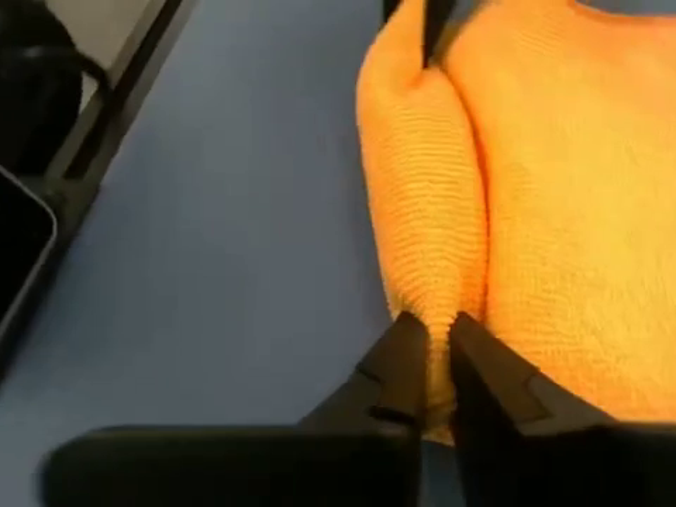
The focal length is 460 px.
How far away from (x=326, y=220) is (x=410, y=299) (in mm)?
41

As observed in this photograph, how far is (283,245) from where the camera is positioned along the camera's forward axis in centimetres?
12.6

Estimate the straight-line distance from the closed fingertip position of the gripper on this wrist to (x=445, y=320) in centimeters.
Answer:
1.1

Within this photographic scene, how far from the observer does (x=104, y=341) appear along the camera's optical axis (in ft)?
0.37

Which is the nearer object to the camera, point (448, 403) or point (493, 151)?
point (448, 403)

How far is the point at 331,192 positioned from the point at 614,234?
8.3cm

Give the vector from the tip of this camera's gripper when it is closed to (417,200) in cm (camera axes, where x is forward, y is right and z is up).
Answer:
(0.3, -0.2, 3.2)

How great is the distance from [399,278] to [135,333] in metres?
0.06

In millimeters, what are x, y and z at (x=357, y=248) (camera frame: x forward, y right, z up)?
(127, 6, 1)

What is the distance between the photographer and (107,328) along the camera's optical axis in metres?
0.11

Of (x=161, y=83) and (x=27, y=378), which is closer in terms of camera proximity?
(x=27, y=378)

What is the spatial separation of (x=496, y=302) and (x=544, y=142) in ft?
0.19

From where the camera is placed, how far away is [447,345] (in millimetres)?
95

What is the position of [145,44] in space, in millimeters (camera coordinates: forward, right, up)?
(166, -67, 73)

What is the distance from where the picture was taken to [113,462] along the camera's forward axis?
3.6cm

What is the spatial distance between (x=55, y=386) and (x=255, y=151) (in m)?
0.08

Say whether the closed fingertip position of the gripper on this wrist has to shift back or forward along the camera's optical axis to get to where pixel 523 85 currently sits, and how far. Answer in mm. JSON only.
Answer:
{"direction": "forward", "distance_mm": 37}

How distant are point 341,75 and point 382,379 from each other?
0.408 feet

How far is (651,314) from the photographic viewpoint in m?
0.11

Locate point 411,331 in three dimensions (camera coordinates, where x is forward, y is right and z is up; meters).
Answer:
(0.091, 0.015, -0.016)

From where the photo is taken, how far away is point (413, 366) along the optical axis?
7.5 cm

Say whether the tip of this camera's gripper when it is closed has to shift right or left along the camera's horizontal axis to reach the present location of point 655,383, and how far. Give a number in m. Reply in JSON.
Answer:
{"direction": "right", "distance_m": 0.056}

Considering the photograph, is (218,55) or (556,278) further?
(218,55)

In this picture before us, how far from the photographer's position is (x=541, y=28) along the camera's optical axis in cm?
15.9

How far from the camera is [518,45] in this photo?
153mm
